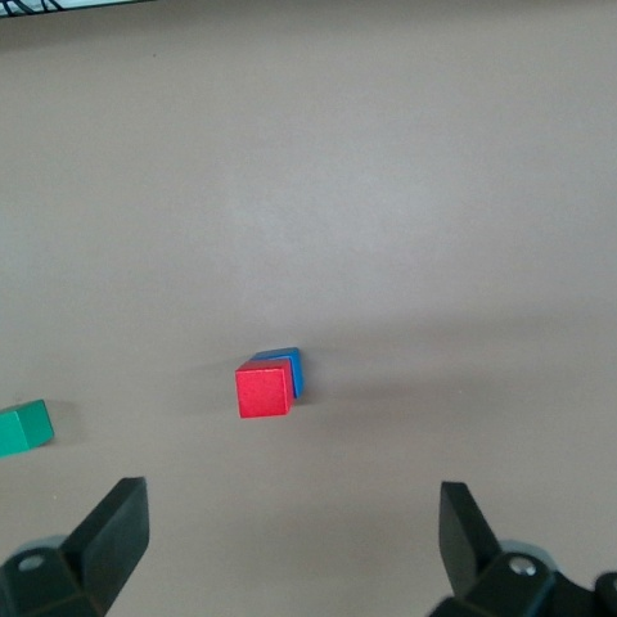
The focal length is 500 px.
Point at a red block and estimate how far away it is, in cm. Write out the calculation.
Pixel: (264, 379)
Edges: (262, 360), (266, 416)
Span in pixels = √((266 - 262)² + (416 - 360)²) = 56 px
True span ≈ 5.5 cm
Depth = focal length × true span / span in pixels = 500 × 5.5 / 56 = 49.1 cm
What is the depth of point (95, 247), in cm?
58.5
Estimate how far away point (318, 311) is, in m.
0.578
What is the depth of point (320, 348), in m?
0.582
